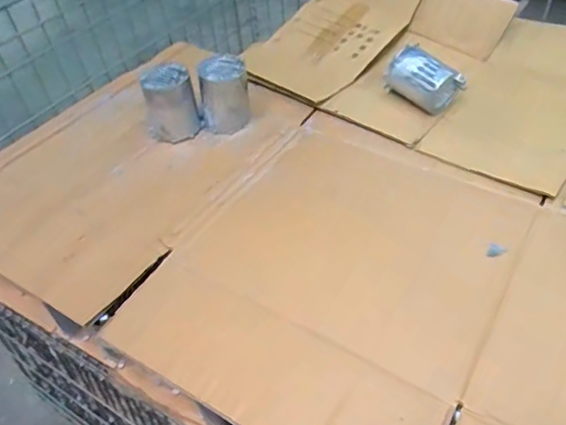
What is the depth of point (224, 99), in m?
0.92
